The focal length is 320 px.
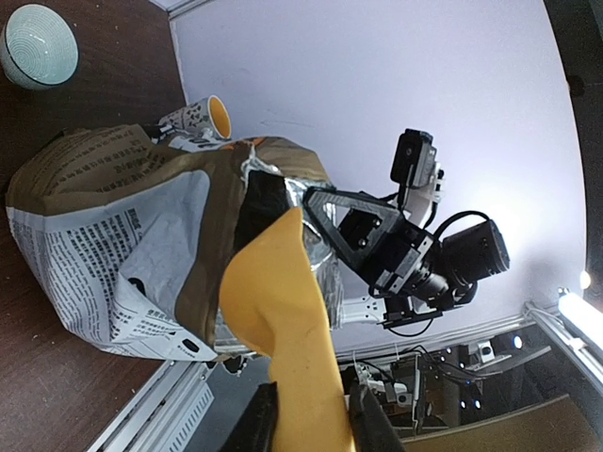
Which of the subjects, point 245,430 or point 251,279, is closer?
point 245,430

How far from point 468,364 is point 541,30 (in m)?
0.913

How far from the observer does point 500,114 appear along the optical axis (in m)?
0.619

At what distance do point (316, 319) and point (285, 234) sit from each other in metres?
0.047

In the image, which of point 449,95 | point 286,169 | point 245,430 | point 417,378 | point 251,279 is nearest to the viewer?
point 245,430

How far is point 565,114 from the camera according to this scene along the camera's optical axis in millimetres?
584

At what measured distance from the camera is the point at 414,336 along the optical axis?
76.9cm

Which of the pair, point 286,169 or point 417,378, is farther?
point 417,378

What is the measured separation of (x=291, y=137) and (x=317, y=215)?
1.650 ft

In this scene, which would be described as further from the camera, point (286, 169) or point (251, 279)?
point (286, 169)

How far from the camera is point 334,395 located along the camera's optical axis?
8.3cm

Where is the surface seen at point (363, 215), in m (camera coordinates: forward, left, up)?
(0.281, -0.048, 0.018)

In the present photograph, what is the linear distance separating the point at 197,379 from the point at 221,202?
1.398 feet

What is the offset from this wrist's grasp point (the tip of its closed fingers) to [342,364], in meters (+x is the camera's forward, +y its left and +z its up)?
(0.704, -0.085, -0.294)

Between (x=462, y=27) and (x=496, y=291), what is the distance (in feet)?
2.178

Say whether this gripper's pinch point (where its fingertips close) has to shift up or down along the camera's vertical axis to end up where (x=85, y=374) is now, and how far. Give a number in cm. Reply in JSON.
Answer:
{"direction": "down", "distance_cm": 10.6}

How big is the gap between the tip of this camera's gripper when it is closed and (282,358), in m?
0.017

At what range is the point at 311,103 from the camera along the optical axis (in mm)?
683

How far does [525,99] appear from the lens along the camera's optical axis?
1.960 ft

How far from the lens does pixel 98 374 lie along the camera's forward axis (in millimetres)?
295

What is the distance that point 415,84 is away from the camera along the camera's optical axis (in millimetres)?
638

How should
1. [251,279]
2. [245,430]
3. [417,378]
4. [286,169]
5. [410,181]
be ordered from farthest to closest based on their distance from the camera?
1. [417,378]
2. [410,181]
3. [286,169]
4. [251,279]
5. [245,430]

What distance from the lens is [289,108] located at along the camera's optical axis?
69.3 cm

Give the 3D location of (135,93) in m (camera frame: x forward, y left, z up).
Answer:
(0.470, 0.313, 0.253)

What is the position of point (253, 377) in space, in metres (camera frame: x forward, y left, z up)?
(0.682, 0.131, -0.331)

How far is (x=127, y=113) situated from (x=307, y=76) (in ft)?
1.332

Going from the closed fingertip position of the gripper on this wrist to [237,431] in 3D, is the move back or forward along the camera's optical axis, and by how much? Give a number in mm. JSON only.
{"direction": "back", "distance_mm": 28}
